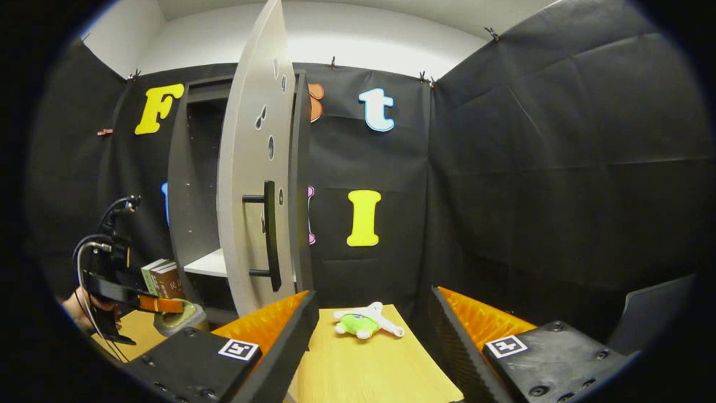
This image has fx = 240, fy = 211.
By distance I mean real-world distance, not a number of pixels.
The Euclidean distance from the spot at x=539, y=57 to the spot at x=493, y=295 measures 37.5cm.
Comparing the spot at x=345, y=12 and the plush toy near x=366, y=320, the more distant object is the spot at x=345, y=12.
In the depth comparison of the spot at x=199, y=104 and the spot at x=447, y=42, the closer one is the spot at x=199, y=104.
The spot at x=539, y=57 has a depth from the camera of 16.8cm.
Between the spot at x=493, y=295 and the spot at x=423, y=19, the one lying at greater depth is the spot at x=423, y=19.
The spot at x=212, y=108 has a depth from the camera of 23.3cm.
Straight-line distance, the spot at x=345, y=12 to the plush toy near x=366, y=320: 78.8cm.
